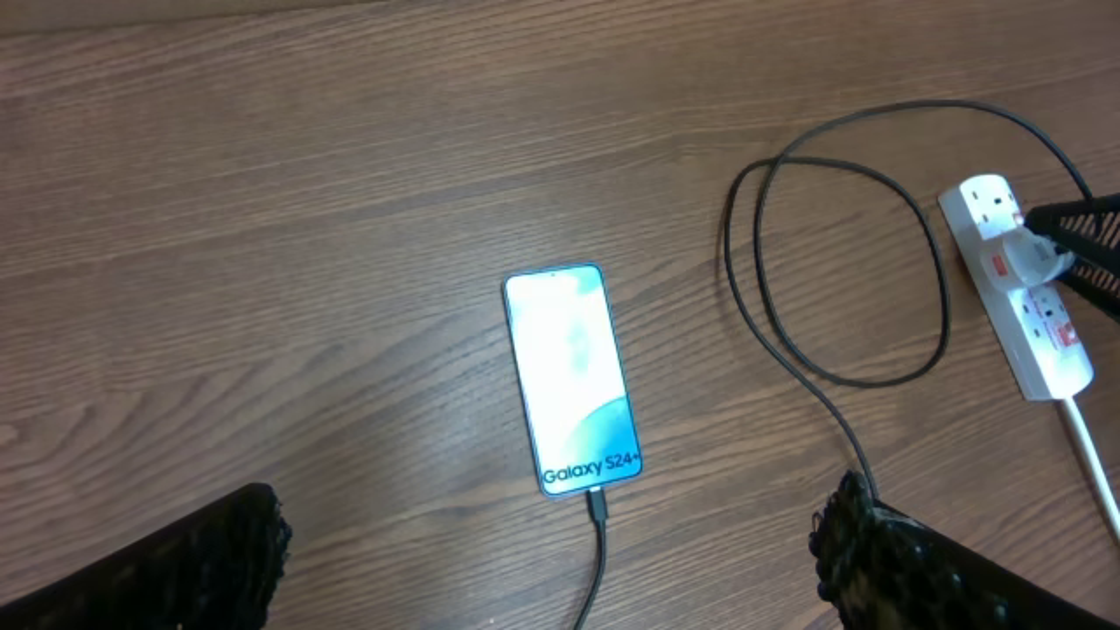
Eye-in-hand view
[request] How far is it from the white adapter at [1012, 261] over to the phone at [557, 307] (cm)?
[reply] 38.4
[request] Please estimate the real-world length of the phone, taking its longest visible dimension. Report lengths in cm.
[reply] 15.5
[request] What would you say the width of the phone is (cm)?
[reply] 7.4
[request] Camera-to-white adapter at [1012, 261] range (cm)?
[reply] 46.8
